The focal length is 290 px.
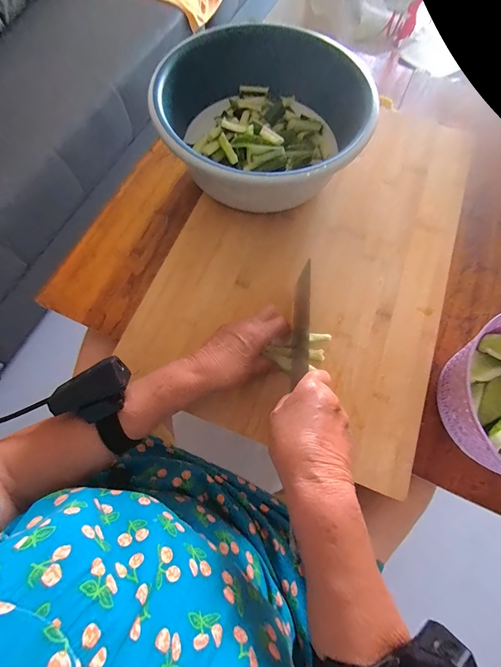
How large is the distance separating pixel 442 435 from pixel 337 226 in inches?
13.02

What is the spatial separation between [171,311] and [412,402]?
13.26 inches

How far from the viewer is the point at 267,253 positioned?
0.438 meters

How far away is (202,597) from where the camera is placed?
0.218 m

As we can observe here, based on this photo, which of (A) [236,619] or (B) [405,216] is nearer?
(A) [236,619]

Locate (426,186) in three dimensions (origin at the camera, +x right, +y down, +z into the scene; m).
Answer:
(0.290, -0.242, 0.484)

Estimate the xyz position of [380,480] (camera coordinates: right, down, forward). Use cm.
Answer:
(15.3, 17.3, 34.5)

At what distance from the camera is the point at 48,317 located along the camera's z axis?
2.941ft

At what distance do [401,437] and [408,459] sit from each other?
0.081 feet

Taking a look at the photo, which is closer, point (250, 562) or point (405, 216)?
point (250, 562)

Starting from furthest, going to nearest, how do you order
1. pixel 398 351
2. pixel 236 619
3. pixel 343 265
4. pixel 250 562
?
pixel 343 265, pixel 398 351, pixel 250 562, pixel 236 619

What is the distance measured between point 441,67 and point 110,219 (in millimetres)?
775

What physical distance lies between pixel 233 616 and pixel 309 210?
48.2 cm

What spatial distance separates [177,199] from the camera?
491 millimetres

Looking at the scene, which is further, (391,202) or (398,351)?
(391,202)

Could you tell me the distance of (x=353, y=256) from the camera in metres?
0.443

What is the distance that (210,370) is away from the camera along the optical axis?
31.0cm

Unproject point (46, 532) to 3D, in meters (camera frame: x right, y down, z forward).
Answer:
(-0.139, 0.136, 0.201)

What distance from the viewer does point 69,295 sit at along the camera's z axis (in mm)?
434

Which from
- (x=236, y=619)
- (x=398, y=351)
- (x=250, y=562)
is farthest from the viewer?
(x=398, y=351)

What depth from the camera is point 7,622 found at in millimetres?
151

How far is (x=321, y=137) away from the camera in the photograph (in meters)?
0.492

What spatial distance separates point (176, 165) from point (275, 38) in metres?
0.240
